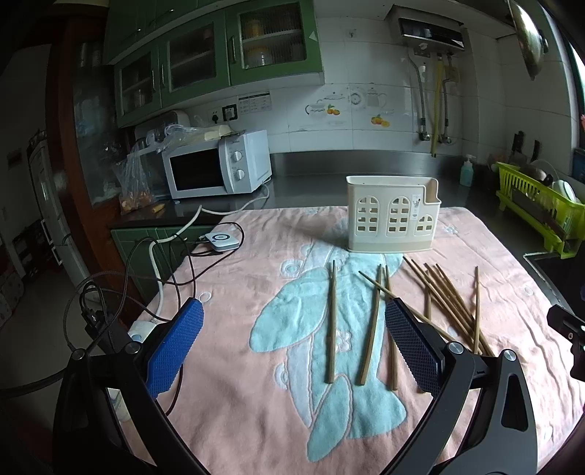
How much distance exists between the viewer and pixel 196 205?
2.868 feet

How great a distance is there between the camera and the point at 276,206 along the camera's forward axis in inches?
29.90

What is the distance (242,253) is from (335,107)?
914mm

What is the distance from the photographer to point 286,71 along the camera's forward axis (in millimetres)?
677

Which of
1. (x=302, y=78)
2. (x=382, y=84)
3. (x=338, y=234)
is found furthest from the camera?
(x=382, y=84)

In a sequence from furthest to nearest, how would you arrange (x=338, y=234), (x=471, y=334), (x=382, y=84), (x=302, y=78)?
(x=382, y=84), (x=302, y=78), (x=338, y=234), (x=471, y=334)

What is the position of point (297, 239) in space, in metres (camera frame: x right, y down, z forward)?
(0.006, 0.008, 0.518)

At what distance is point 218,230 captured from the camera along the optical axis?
1.983 feet

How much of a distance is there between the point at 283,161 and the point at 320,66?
577 mm

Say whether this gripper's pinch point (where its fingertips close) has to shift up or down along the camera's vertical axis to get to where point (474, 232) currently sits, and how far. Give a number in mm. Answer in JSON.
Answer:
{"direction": "up", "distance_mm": 46}

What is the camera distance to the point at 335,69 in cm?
89.1

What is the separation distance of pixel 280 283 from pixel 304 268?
0.06 meters

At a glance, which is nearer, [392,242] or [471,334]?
[471,334]

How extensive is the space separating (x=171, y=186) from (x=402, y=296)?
3.375ft

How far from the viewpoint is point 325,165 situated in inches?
44.51

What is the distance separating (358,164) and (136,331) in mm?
1145

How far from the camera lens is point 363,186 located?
1.253 ft

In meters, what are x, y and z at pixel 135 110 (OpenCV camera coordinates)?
(-0.812, -0.638, 0.797)

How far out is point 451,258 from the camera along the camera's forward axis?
0.39 metres

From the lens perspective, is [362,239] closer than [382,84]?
Yes

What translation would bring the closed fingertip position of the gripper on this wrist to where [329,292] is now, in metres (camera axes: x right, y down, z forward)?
(0.056, 0.056, 0.225)

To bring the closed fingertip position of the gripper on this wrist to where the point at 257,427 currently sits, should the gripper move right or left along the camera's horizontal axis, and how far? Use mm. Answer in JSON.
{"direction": "left", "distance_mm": 39}

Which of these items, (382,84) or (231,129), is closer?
(382,84)

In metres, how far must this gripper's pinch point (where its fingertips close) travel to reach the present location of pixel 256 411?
0.17

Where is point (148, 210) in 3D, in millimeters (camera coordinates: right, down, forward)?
(-698, -123, 913)

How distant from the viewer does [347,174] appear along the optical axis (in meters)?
1.09

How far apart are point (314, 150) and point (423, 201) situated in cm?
83.5
